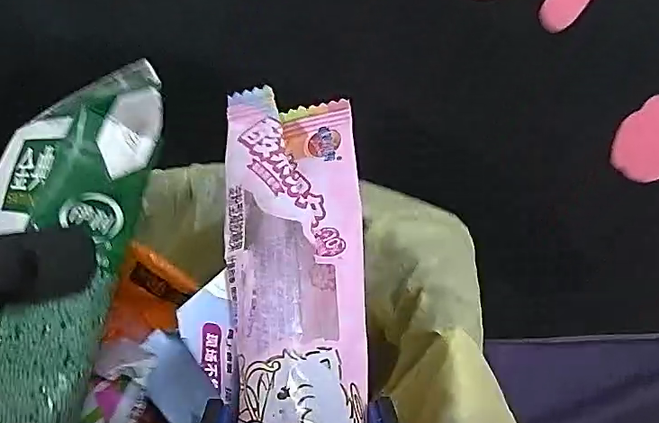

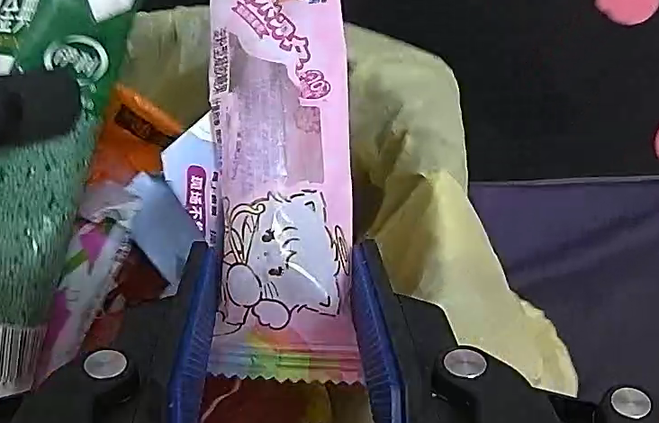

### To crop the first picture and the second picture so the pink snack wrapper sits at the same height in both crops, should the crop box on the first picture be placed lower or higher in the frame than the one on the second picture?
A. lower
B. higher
A.

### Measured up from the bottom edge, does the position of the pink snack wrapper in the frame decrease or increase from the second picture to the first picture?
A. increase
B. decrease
B.

